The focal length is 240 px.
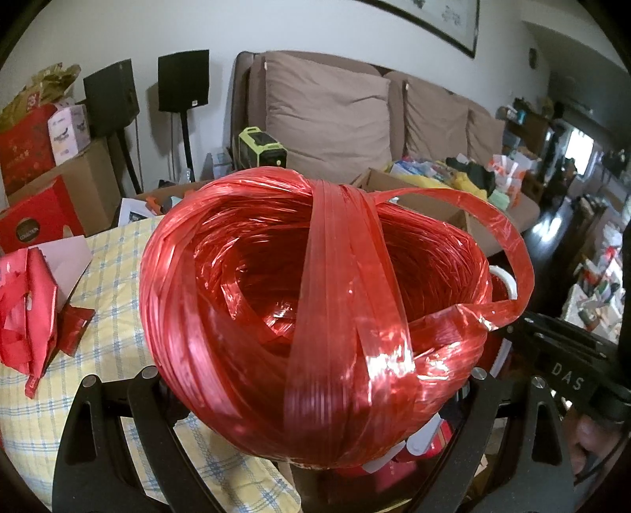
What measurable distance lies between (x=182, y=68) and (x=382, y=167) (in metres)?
0.832

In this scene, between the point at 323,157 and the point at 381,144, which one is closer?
the point at 323,157

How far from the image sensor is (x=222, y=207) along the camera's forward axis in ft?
0.244

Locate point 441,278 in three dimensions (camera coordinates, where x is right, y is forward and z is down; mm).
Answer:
(53, 91, 10)

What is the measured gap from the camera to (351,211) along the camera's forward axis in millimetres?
66

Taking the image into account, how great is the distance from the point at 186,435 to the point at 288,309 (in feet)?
0.468

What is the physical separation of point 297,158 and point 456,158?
873mm

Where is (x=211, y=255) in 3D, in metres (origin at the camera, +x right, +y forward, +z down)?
(-0.038, 0.086, 0.001)

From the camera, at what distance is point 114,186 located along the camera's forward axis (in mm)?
644

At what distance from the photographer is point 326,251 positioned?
0.057 meters

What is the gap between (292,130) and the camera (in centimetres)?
70.3

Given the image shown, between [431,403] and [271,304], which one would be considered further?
[271,304]

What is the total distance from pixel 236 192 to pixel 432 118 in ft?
4.209

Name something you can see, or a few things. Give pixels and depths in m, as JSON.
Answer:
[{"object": "yellow-and-blue checked tablecloth", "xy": [118, 276], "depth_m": 0.239}]

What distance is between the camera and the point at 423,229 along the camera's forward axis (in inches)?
3.42

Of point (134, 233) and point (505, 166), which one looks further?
point (505, 166)

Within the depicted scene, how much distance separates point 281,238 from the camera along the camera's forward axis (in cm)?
9.5

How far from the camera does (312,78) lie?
0.679m
